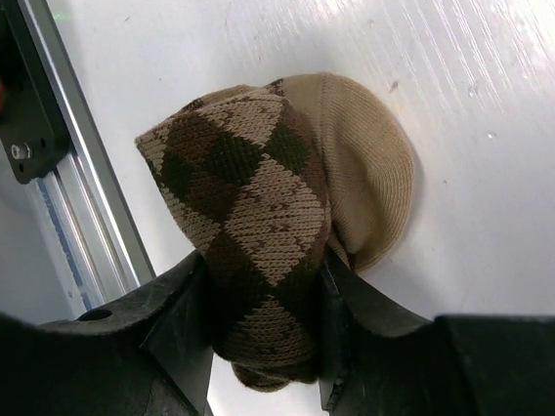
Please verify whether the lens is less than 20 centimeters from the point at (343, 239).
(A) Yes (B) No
(A)
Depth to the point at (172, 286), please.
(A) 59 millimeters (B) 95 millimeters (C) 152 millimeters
(B)
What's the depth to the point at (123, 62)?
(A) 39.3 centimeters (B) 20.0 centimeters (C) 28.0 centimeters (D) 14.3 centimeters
(B)
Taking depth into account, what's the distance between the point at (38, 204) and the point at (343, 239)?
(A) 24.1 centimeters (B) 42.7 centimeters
(A)
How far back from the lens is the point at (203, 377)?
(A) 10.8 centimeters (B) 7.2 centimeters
(A)
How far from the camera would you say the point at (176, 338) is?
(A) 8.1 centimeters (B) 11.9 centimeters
(A)
